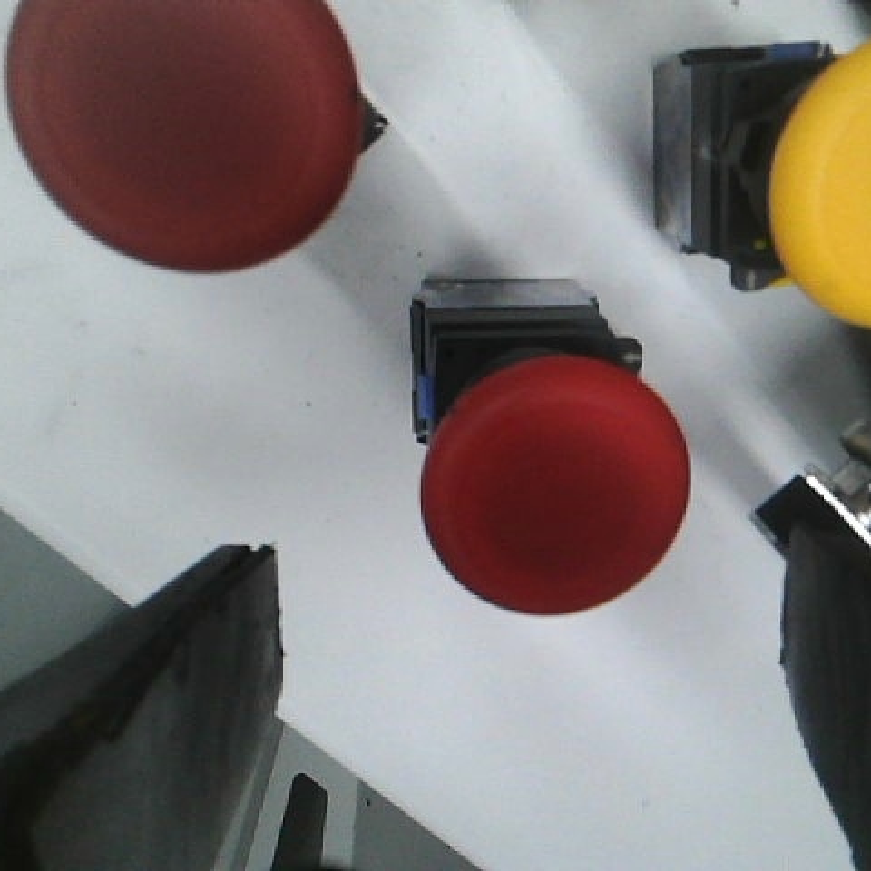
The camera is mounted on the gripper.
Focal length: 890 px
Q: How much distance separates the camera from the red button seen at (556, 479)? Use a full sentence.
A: From where the picture was taken, the red button seen at (556, 479) is about 4.8 inches away.
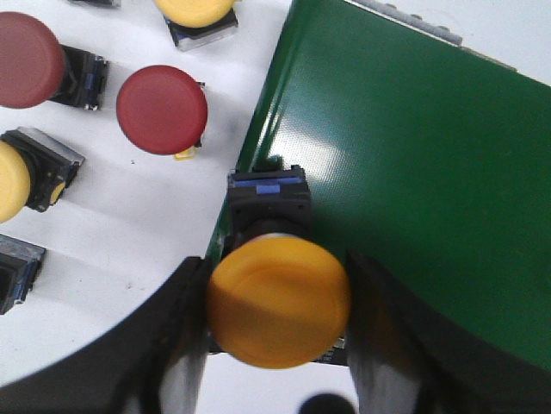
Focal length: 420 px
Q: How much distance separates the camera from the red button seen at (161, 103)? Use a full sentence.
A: From where the picture was taken, the red button seen at (161, 103) is about 7.1 inches away.
